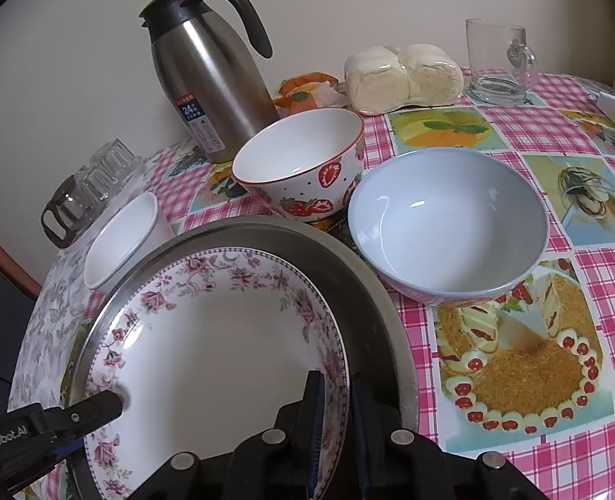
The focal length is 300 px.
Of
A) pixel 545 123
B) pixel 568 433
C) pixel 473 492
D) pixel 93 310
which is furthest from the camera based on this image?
pixel 93 310

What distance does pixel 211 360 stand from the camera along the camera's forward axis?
17.3 centimetres

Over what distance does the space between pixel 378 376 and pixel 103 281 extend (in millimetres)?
243

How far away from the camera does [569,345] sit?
0.392 ft

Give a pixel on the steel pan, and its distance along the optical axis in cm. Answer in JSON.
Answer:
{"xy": [378, 309], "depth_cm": 12.2}

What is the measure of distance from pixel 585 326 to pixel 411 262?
0.128 metres

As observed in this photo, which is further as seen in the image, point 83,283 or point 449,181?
point 83,283

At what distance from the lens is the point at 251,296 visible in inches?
6.97

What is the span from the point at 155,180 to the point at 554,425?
603 mm

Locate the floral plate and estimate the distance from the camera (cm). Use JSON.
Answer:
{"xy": [213, 342], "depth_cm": 17.8}

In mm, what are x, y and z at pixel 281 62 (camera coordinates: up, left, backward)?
(348, 55, -467)

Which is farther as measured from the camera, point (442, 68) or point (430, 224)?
point (442, 68)

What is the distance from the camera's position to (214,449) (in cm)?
14.1

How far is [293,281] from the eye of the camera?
15.6 centimetres

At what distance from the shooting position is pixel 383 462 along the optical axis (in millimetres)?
60

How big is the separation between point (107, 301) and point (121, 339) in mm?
33

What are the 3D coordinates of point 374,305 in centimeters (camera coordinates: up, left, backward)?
(-2.3, -2.9, -12.4)

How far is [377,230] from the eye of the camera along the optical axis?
0.176m

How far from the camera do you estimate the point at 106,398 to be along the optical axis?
0.444ft
